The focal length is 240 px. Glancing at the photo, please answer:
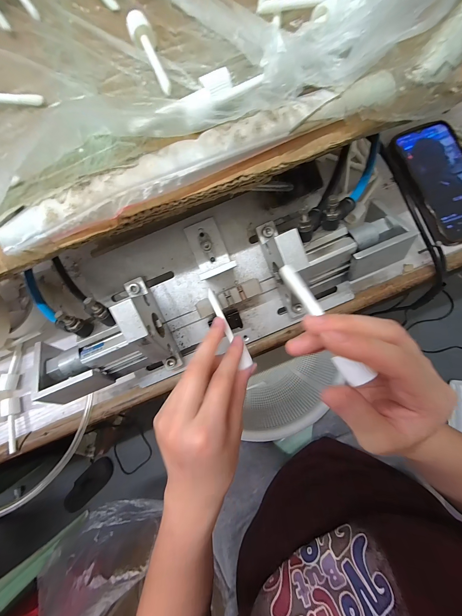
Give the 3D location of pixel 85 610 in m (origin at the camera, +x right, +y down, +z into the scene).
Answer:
(-0.289, 0.601, 0.471)

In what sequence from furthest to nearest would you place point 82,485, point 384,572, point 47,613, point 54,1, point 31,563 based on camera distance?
point 82,485 > point 31,563 > point 47,613 > point 54,1 > point 384,572

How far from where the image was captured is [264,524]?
333 mm

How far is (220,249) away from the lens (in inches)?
10.37

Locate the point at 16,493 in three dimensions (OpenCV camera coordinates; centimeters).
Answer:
(-86.4, 75.0, 95.5)

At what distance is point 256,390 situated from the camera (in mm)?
550

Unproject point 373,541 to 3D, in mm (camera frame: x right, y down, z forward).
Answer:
(124, 204, 207)

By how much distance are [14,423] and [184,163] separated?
0.371m

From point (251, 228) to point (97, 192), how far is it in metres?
0.155

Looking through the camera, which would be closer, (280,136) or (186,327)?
(280,136)

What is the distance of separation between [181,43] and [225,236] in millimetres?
165

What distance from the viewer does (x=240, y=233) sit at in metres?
0.268

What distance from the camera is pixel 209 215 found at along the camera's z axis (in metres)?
0.262

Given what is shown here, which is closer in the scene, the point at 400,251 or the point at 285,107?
the point at 285,107

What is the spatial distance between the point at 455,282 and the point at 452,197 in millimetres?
989

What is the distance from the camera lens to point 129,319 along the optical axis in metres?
0.207

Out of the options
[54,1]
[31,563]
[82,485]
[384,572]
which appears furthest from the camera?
[82,485]

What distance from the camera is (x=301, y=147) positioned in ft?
0.577

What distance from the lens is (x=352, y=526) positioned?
0.233 metres

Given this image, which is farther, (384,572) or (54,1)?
(54,1)

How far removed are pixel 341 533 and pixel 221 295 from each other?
0.860 feet

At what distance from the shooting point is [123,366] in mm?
240

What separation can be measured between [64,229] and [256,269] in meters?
0.183
